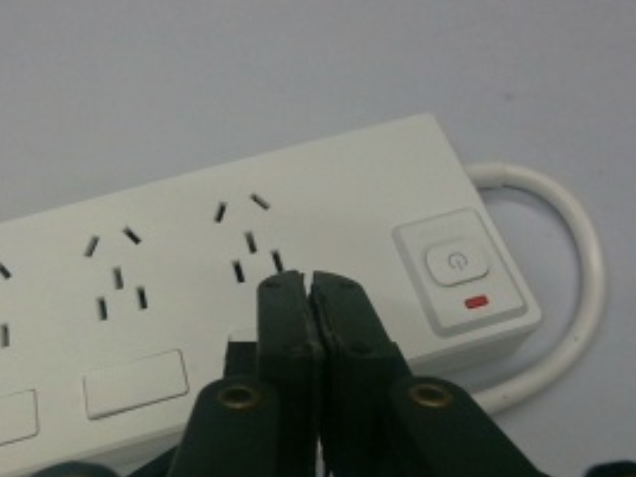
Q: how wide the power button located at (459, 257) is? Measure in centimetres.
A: The true width of the power button located at (459, 257) is 1.2 centimetres.
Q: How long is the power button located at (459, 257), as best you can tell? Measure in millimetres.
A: The object referred to as the power button located at (459, 257) is roughly 18 millimetres long.
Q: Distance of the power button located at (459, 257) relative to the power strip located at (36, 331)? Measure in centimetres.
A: Straight-line distance, the power strip located at (36, 331) to the power button located at (459, 257): 13.1 centimetres.
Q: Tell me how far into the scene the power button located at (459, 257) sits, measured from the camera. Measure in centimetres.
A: Along the camera's viewing axis, the power button located at (459, 257) is 15.6 centimetres out.
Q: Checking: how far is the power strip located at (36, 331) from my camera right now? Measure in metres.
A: From the lens, the power strip located at (36, 331) is about 0.159 metres away.
